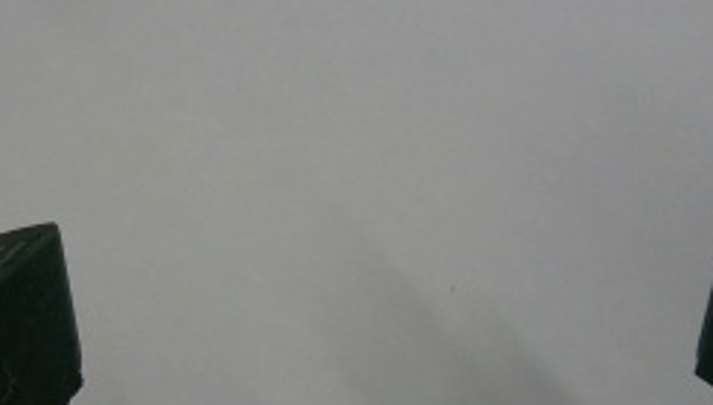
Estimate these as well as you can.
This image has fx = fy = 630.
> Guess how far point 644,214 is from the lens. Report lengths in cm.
16.1cm
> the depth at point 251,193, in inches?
7.2in
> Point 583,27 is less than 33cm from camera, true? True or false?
true
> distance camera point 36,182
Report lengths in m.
0.200m
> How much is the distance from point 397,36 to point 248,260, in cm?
9.0cm
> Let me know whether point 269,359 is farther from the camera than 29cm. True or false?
false
